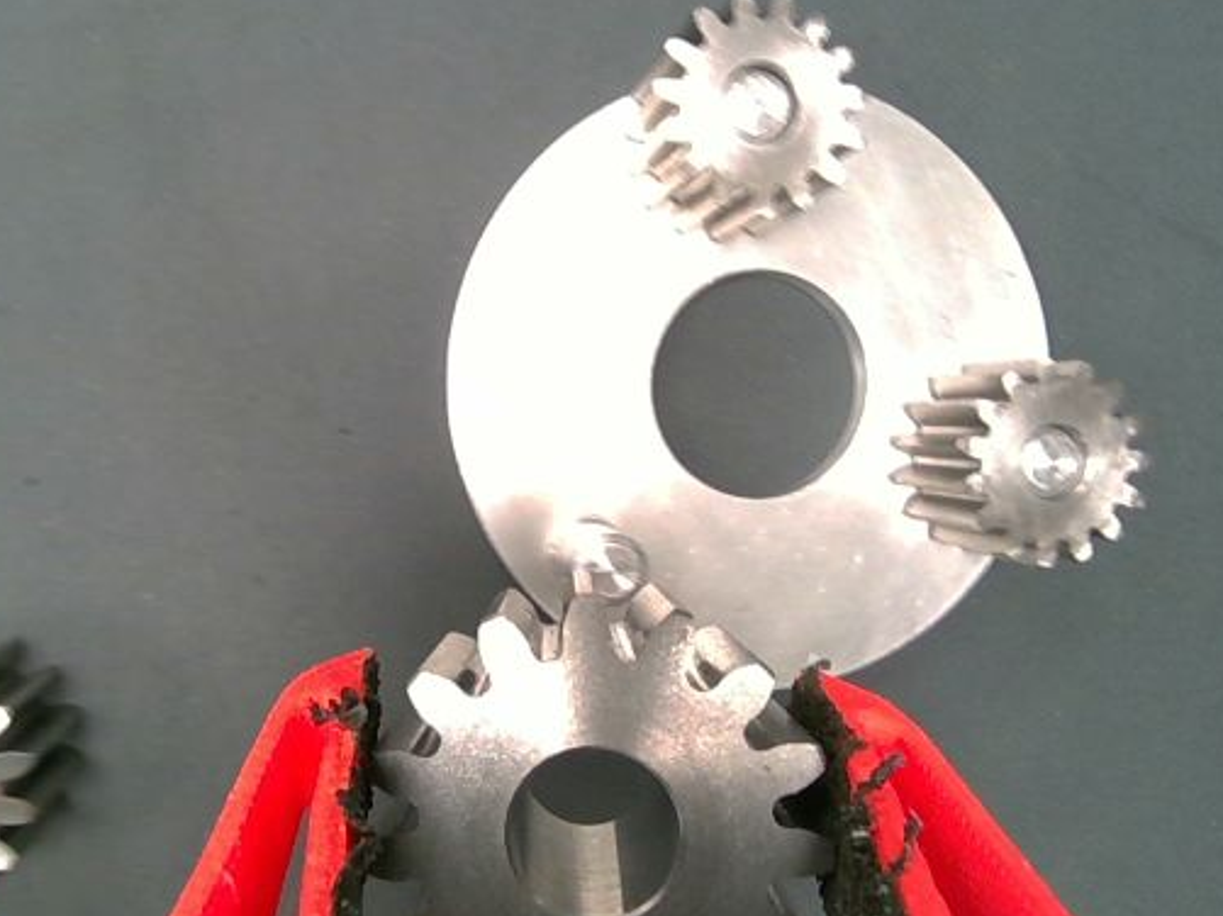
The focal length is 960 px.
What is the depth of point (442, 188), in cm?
21.0
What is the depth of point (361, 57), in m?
0.21
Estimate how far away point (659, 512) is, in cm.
21.0
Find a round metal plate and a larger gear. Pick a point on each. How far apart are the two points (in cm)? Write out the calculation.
Round metal plate: pixel (581, 278), depth ≈ 20.6 cm
Larger gear: pixel (617, 724), depth ≈ 8.2 cm
Gap across the image ≈ 6.4 cm
Depth gap = 20.6 - 8.2 = 12.4 cm
Total distance = √(gap across the image² + depth gap²) = √(6.4² + 12.4²) = 14.0 cm
